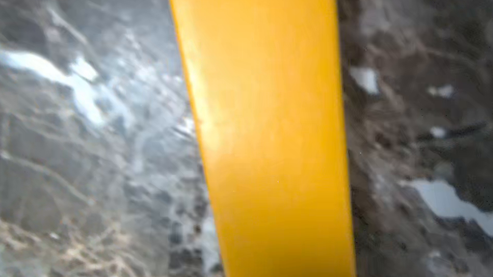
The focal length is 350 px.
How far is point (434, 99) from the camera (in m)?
0.08
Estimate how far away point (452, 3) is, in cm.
7.5
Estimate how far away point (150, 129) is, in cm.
8.3
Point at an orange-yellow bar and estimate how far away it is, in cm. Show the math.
Location: (267, 134)
Edges: (201, 157), (345, 138)
Size in the image = sqrt((345 - 201)^2 + (157 - 138)^2) = 145 px
Real size ≈ 3.0 cm
Depth = focal length * real size / size in the image = 350 * 3.0 / 145 = 7.2 cm
